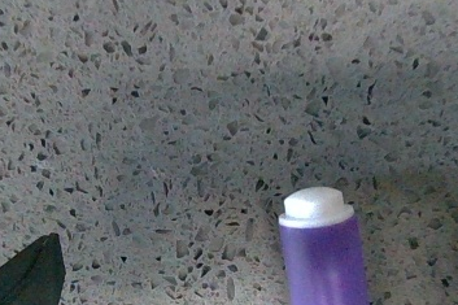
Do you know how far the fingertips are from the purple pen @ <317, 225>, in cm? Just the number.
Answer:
1.2
